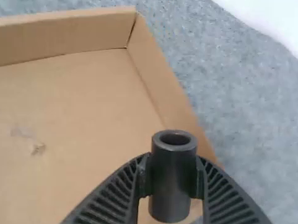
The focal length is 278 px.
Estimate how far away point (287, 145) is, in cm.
28.6
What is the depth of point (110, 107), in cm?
22.0
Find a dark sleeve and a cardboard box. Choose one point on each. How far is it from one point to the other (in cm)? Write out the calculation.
Dark sleeve: pixel (171, 179), depth ≈ 11.0 cm
Cardboard box: pixel (62, 110), depth ≈ 20.3 cm
Offset in the image plane ≈ 9.1 cm
Depth offset = 20.3 - 11.0 = 9.3 cm
Straight-line distance = √(offset in the image plane² + depth offset²) = √(9.1² + 9.3²) = 13.0 cm
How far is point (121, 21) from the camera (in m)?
0.216
